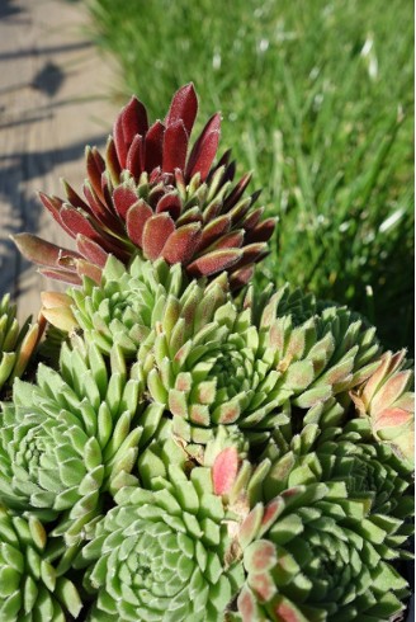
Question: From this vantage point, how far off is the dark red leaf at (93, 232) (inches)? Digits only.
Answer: 13.2

